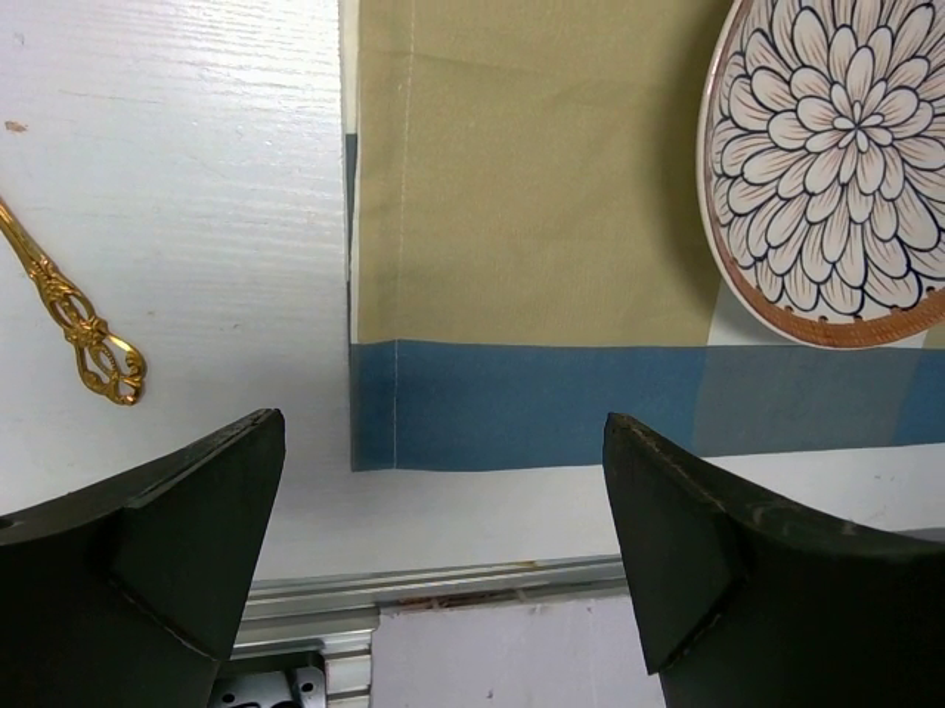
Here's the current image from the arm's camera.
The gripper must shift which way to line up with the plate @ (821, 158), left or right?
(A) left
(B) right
B
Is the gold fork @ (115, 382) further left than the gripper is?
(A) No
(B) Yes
B
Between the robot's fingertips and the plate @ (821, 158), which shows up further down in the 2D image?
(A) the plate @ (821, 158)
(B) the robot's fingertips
B
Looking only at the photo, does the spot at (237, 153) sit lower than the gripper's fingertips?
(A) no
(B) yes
A
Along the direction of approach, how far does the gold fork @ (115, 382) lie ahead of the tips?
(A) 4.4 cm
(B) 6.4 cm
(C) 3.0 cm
B
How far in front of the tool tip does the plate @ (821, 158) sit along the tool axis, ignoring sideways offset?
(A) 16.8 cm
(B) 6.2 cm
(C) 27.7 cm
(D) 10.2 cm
A
